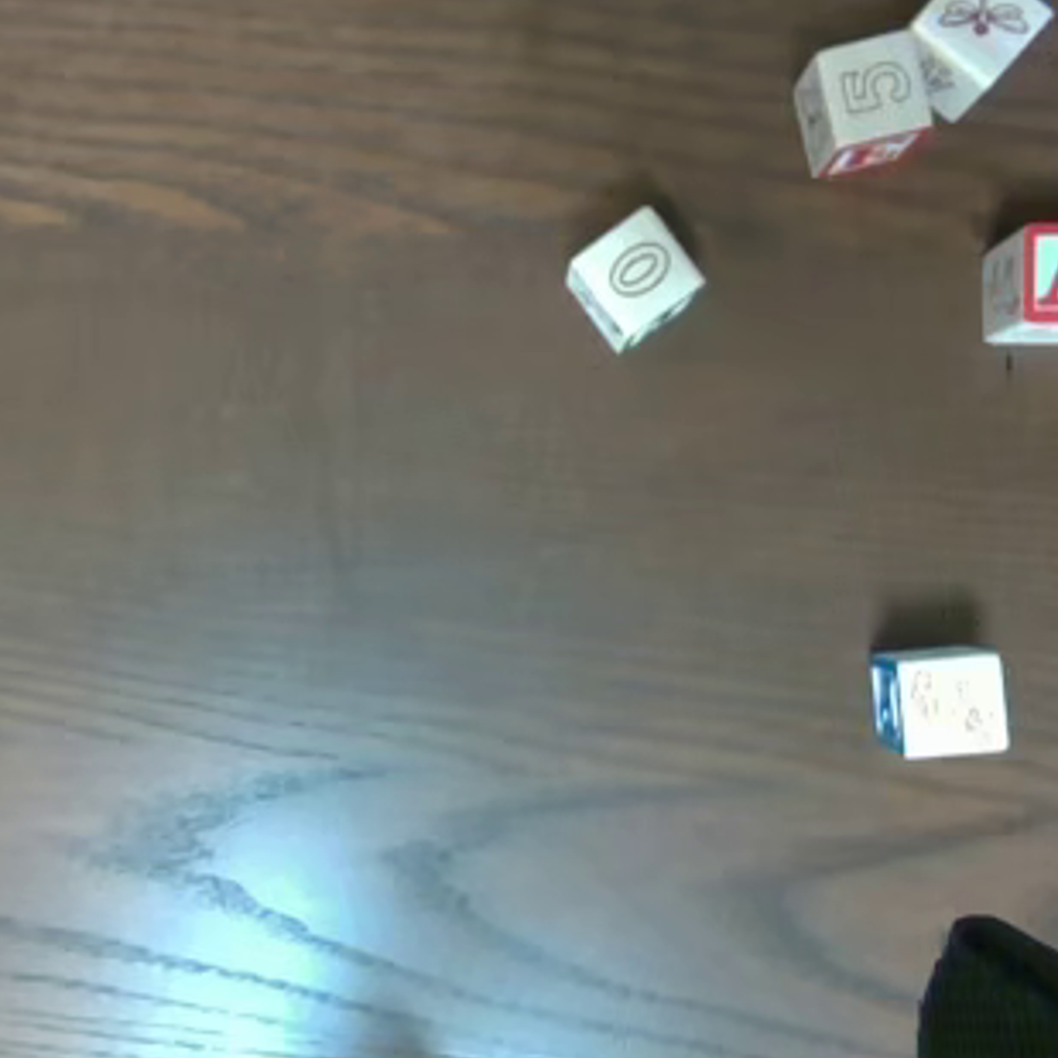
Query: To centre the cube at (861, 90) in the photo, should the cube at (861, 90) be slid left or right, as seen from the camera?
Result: Left.
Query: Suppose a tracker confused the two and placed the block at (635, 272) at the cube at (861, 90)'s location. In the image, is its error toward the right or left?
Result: Right.
